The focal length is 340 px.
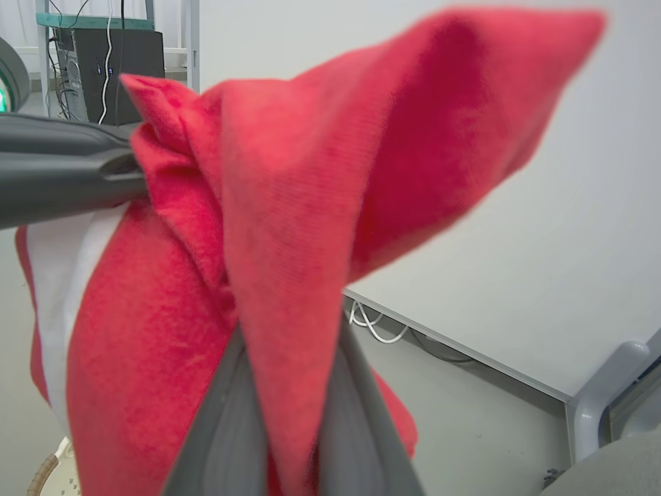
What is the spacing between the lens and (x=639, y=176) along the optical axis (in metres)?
0.486

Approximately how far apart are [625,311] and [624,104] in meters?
0.318

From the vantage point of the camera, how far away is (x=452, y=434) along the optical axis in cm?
64.6

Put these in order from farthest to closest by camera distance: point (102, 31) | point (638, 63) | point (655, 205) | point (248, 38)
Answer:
point (102, 31) > point (248, 38) > point (655, 205) > point (638, 63)

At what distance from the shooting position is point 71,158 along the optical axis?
8.3 centimetres

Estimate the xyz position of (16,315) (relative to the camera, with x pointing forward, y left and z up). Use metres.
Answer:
(0.649, 0.681, -0.147)

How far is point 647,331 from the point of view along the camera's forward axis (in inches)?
22.10

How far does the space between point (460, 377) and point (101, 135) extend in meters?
0.819

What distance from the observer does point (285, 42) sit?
24.78 inches

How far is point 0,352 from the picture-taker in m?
0.576

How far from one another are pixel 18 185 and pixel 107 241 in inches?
1.01

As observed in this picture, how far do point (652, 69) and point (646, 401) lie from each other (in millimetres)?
533

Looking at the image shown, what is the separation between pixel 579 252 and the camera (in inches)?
22.06

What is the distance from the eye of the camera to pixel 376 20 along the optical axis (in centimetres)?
54.8

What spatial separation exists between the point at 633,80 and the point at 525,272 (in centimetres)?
31.0

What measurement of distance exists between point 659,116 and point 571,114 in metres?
0.099

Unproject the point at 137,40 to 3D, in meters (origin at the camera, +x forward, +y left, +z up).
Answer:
(1.573, 0.973, 1.052)

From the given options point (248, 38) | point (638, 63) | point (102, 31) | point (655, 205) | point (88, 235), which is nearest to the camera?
point (88, 235)

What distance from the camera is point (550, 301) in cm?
61.2

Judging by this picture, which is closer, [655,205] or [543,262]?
[655,205]

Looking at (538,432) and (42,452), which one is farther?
(538,432)

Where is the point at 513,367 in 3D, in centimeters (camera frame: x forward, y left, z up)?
(69.8, -36.1, -23.7)

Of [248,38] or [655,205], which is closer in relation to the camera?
[655,205]
